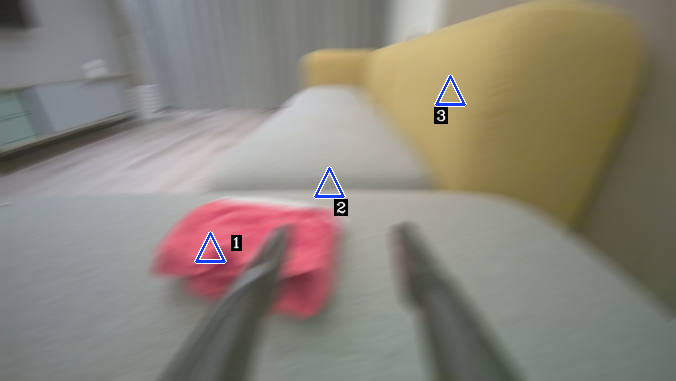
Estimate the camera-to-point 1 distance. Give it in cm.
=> 21.5
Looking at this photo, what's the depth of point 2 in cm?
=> 59.1
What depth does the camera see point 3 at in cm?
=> 61.0
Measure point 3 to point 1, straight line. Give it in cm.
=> 62.7
